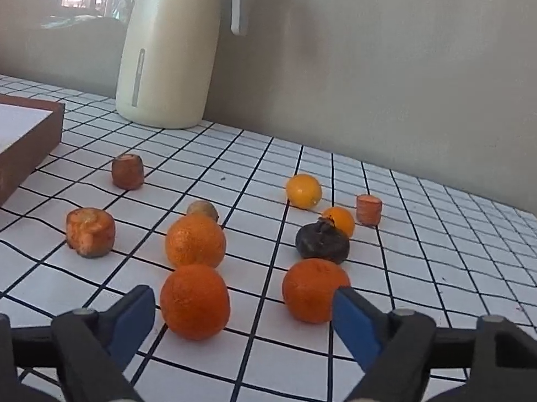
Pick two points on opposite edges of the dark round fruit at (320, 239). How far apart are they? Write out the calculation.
True size ≈ 4.2 cm
Edges: (296, 235), (349, 244)
Size in pixels = √((349 − 296)² + (244 − 235)²) = 54 px
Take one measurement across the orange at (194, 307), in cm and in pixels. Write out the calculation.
True size ≈ 4.0 cm
Edges: (194, 264), (194, 340)
Size in pixels = 340 − 264 = 76 px
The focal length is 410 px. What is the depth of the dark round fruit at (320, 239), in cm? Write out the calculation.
Distance from the camera = focal length × true size / size in pixels = 410 × 4.2 / 54 = 31.9 cm
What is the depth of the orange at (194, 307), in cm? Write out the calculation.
Distance from the camera = focal length × true size / size in pixels = 410 × 4.0 / 76 = 21.6 cm
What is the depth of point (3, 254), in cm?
23.4
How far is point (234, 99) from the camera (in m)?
0.655
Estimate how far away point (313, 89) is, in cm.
62.5
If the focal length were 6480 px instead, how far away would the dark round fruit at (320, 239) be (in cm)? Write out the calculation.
Distance from the camera = focal length × true size / size in pixels = 6480 × 4.2 / 54 = 504.0 cm
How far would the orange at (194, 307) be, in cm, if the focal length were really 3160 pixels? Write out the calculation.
Distance from the camera = focal length × true size / size in pixels = 3160 × 4.0 / 76 = 166.3 cm
